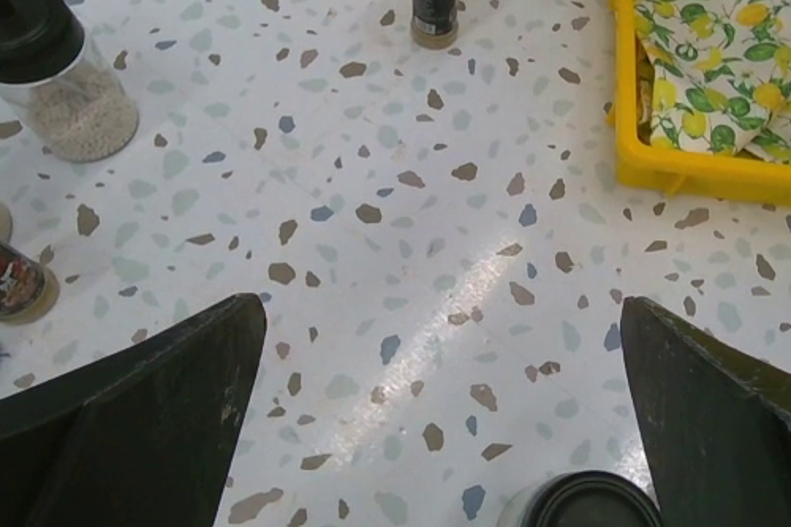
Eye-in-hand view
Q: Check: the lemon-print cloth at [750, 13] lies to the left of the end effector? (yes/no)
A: no
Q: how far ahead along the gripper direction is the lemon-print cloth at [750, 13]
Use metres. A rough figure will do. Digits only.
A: 0.36
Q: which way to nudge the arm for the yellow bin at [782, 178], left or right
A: right
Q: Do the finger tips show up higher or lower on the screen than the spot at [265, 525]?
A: higher
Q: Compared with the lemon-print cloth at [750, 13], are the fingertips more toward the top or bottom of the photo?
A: bottom
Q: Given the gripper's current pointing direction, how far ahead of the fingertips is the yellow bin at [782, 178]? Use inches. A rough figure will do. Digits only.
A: 8
